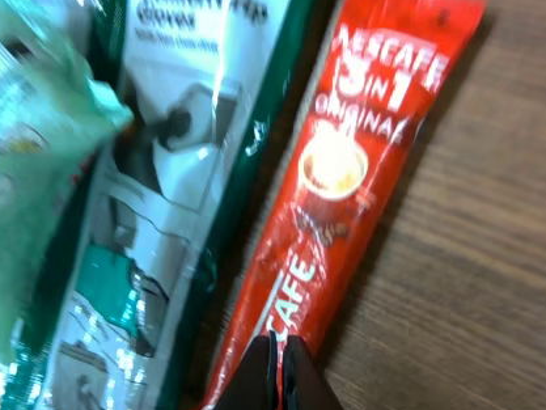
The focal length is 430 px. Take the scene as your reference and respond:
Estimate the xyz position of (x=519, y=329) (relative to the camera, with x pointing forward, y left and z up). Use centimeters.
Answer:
(10.1, -5.9, -3.0)

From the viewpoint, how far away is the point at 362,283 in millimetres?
118

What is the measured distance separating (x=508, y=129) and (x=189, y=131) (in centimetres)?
8.6

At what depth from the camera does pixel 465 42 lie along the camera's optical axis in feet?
0.334

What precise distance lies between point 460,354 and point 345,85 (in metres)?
0.074

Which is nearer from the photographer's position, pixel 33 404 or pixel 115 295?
pixel 115 295

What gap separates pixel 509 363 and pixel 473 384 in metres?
0.010

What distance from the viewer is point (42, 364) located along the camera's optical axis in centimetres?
16.6

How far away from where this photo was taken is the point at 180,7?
12.9cm

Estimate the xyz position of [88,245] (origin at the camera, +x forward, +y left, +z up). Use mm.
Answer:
(154, 66, -15)

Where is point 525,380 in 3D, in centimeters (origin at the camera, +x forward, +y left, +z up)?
(10.0, -6.0, -4.2)

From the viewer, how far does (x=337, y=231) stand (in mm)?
111

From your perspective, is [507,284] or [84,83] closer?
[507,284]

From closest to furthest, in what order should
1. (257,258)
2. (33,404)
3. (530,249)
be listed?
(530,249) < (257,258) < (33,404)

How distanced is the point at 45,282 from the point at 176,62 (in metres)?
0.101

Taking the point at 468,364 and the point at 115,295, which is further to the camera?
the point at 115,295

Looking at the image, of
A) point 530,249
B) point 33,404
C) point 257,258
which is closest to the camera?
point 530,249

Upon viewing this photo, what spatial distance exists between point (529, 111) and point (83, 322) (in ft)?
0.502

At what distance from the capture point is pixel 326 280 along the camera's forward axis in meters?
0.113

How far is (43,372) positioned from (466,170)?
0.166 meters

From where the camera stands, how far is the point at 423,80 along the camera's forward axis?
103mm

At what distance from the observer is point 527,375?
100 millimetres

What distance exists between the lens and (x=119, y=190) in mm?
146
